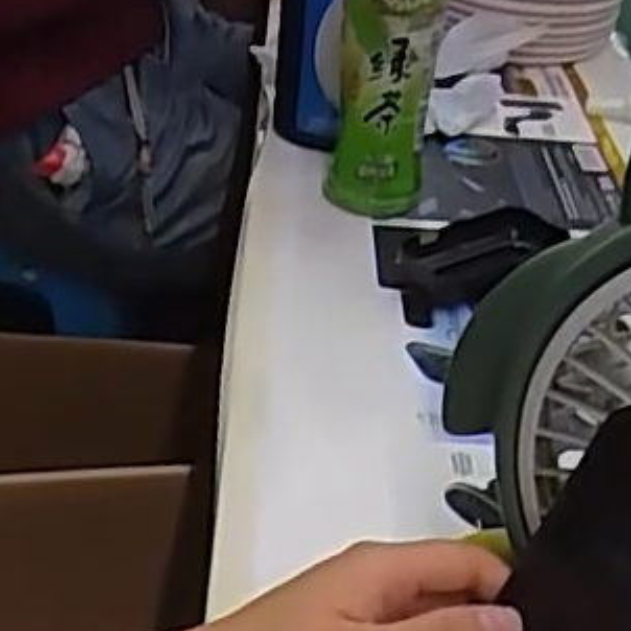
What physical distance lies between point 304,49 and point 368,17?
0.113 meters

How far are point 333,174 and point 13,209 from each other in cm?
55.6

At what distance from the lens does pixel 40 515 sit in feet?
2.367

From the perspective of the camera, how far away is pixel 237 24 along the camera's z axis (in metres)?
1.293

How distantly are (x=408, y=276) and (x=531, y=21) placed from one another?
370 mm

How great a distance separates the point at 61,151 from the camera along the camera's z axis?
111.0 centimetres

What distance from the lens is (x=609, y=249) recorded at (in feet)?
1.257

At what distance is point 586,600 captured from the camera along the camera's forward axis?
1.528 ft

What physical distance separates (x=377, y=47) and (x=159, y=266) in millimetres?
565

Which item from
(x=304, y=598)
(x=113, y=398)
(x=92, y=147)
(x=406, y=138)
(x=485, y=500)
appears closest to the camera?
(x=304, y=598)

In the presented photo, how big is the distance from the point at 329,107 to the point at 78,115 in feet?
1.229

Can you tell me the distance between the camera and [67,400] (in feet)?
4.088

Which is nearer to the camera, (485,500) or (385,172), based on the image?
(485,500)

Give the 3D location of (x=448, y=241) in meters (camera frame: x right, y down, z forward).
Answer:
(0.080, -0.045, 0.699)

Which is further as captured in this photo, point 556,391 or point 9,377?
point 9,377

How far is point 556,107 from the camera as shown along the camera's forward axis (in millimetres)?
921

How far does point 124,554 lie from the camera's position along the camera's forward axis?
73.8 centimetres

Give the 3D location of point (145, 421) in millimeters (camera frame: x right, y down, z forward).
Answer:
(-178, 109, 1237)

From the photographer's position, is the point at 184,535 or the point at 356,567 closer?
the point at 356,567

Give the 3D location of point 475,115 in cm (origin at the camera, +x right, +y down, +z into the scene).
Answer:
(12.2, -15.3, 88.1)

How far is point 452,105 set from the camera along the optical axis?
0.876 meters

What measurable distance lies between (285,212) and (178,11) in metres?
0.611

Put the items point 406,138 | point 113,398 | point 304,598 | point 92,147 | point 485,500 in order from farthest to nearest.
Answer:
1. point 113,398
2. point 92,147
3. point 406,138
4. point 485,500
5. point 304,598
